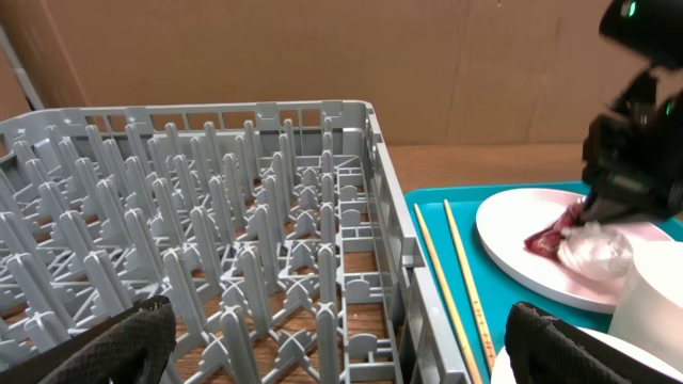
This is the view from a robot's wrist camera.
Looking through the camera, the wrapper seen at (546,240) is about 353 millimetres away.
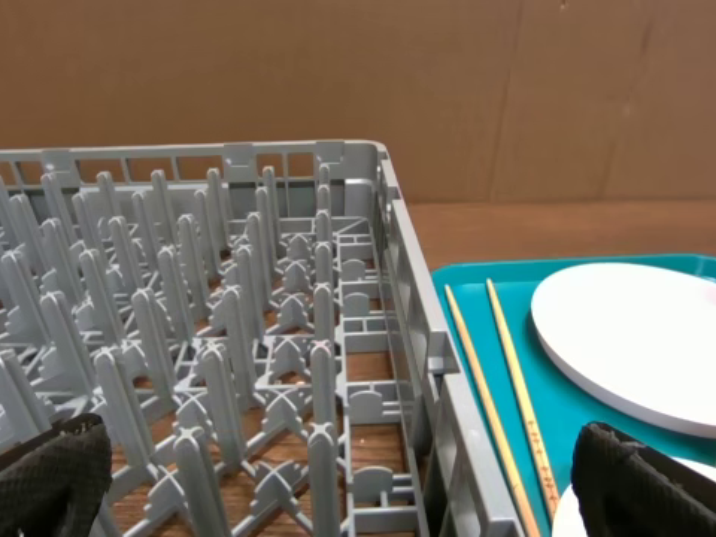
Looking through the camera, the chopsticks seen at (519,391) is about 323 millimetres away.
